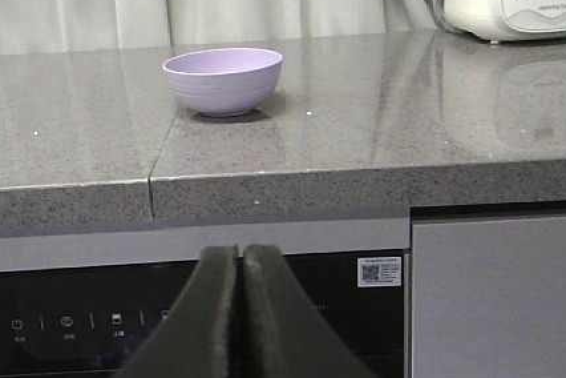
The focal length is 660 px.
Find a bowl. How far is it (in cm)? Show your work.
Pixel: (221, 83)
Edge pixels: (169, 82), (277, 82)
Apparent size = 277 - 169 = 108 px
Physical size ≈ 11.6 cm
Distance = focal length * physical size / apparent size = 660 * 11.6 / 108 = 70.9 cm
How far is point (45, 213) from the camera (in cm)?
57.8
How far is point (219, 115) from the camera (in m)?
0.716
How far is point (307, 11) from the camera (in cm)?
117.9
